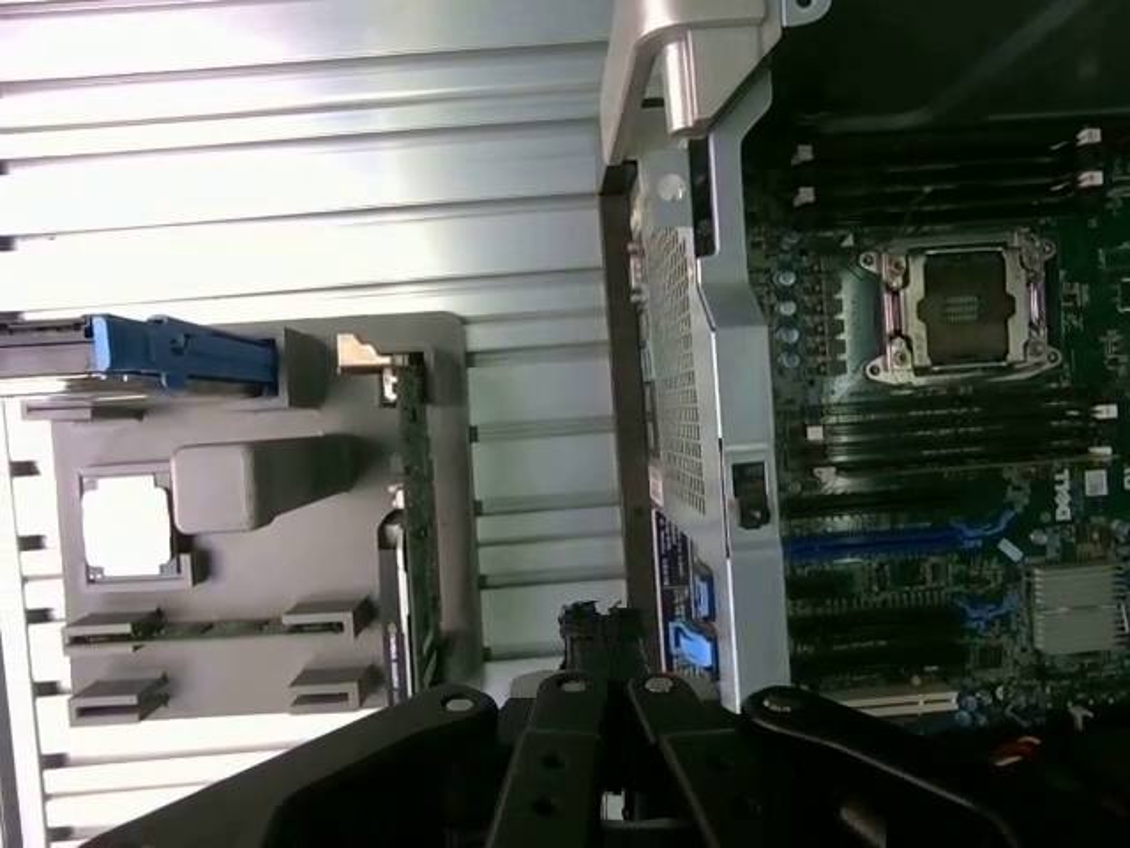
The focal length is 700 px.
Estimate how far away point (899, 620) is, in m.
0.356
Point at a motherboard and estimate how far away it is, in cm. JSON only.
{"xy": [940, 274], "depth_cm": 34.8}
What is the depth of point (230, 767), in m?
0.374
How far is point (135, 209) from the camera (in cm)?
36.6
